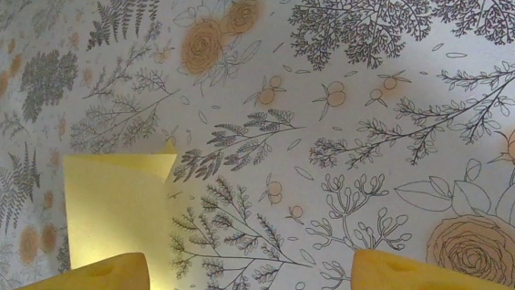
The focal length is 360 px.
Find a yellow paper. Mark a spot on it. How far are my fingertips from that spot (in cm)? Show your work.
Where the fingertips would meet: at (250, 269), depth ~ 9.3 cm
Yellow paper: at (118, 215), depth ~ 25.5 cm
Ahead = object depth - fingertip depth = 25.5 - 9.3 = 16.2 cm
Right of the fingertips ~ -9.3 cm
Down from the fingertips ~ 2.3 cm
Distance = sqrt(ahead**2 + right**2 + down**2) = sqrt(16.2**2 + (-9.3)**2 + 2.3**2) = 18.8 cm
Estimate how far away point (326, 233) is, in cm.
19.8
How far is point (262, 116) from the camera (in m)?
0.235
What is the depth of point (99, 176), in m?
0.256
